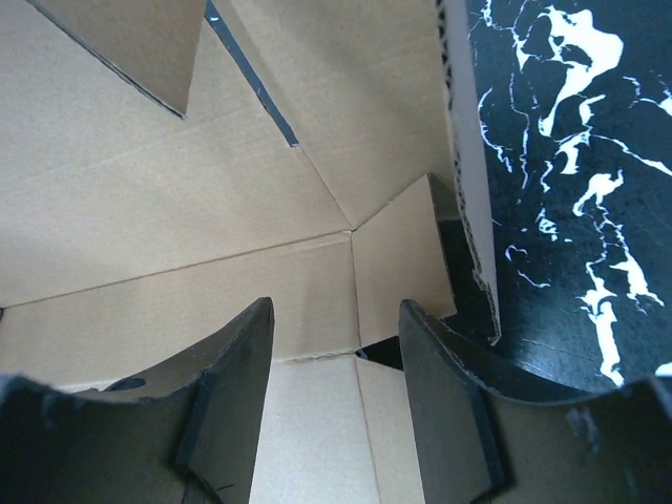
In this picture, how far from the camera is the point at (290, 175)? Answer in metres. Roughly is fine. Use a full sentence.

The camera is separated from the point at (290, 175) by 0.17m.

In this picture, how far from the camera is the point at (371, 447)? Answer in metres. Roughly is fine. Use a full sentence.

The camera is separated from the point at (371, 447) by 0.18m.

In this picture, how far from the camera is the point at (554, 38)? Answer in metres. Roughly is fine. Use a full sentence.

The camera is separated from the point at (554, 38) by 0.18m.

